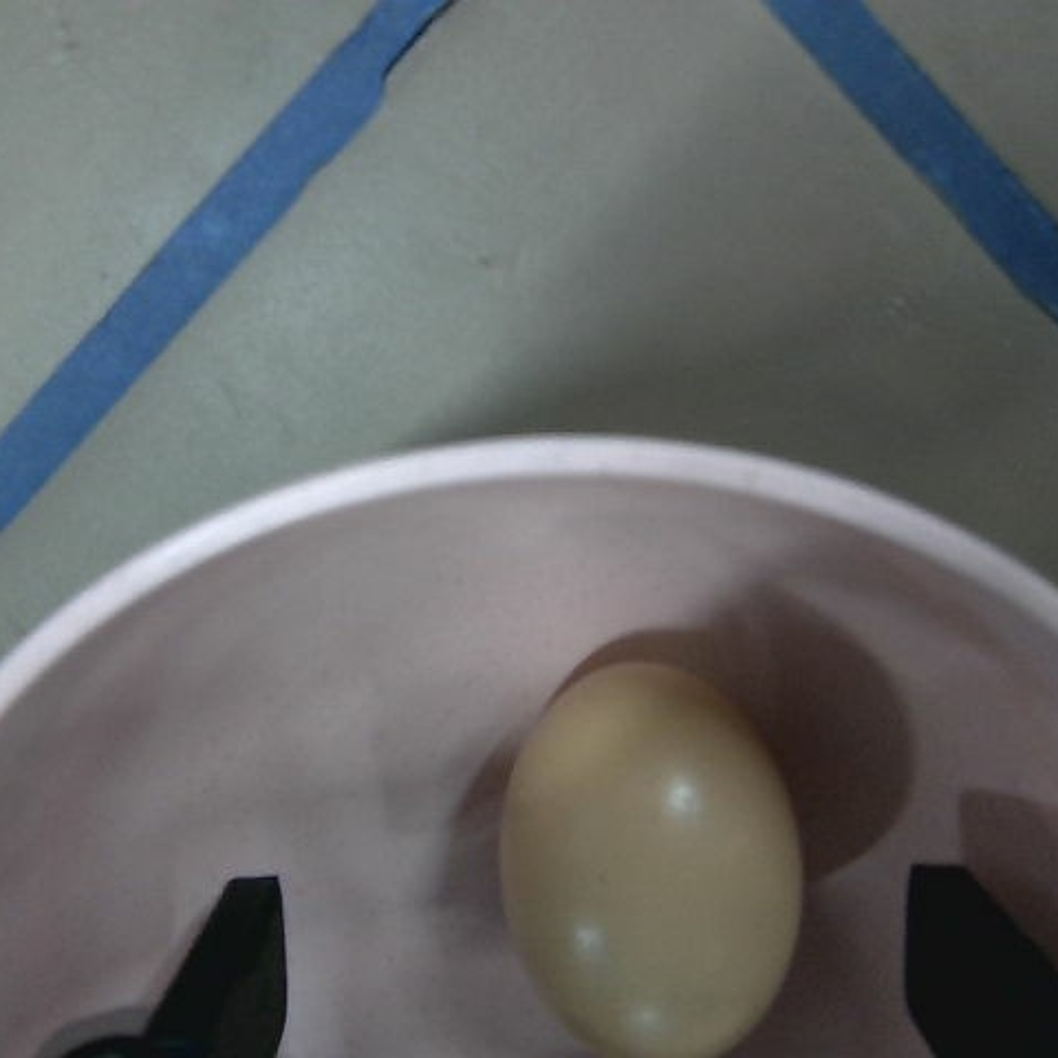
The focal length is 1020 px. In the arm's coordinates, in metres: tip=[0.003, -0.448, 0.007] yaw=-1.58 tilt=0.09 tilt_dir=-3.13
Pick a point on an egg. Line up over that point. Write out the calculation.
Egg: pixel (651, 849)
Going straight down, the gripper lands at: (587, 899)
Error right in the image ≈ 0.008 m
Error up in the image ≈ 0.019 m
Image right, in the arm's axes = (cos(yaw), sin(yaw)) = (cos(-1.58), sin(-1.58)) = (-0.009, -1.000)
Image up, in the arm's axes = (-sin(yaw), cos(yaw)) = (1.000, -0.009)
Move = error right × image right + error up × image up = 0.008 × (-0.009, -1.000) + 0.019 × (1.000, -0.009) = (0.019, -0.008) m
Goal = tip + move = (0.003, -0.448) + (0.019, -0.008) = (0.022, -0.456) m
Distance to move = √(0.019² + (-0.008)²) = 0.021 m
Lined up before the move (within 0.02 m)? 0.021 ≥ 0.02, so no
